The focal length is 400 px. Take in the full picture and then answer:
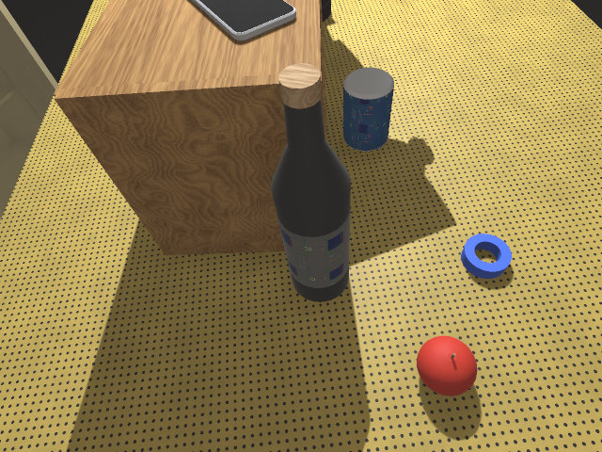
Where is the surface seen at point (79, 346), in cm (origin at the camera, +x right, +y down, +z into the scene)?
(-28.0, 15.1, 50.0)

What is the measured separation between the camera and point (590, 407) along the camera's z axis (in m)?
0.411

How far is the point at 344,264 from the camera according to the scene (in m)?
0.458

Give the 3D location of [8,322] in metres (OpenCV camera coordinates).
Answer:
(-0.390, 0.129, 0.528)

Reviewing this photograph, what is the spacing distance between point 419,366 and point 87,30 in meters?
1.061

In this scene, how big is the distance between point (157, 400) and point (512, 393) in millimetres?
393

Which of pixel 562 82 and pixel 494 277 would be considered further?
pixel 562 82

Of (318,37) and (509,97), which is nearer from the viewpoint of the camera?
(318,37)

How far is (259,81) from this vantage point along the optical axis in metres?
0.338

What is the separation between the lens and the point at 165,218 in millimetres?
495

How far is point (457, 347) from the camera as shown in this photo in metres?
0.406

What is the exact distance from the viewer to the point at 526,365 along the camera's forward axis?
1.442 ft

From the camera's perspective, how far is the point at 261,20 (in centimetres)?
38.1

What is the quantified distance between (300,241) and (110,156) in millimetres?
214

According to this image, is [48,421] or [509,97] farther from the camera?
[509,97]

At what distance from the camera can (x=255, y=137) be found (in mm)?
383

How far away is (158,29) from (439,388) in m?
0.463
